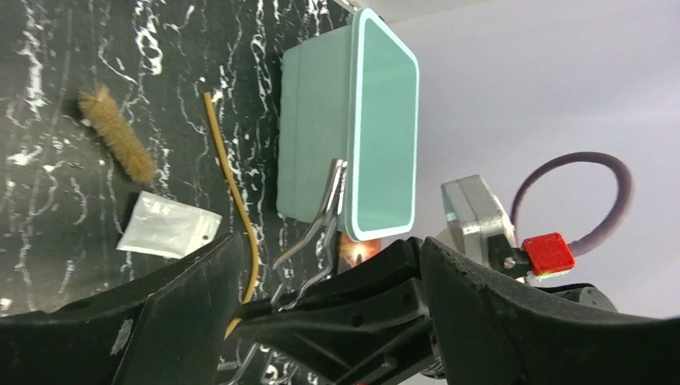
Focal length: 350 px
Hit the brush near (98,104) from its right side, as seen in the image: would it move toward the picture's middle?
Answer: no
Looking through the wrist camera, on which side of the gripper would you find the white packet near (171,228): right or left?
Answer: left
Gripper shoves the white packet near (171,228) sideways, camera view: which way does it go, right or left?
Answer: left
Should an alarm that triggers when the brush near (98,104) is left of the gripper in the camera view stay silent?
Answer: no
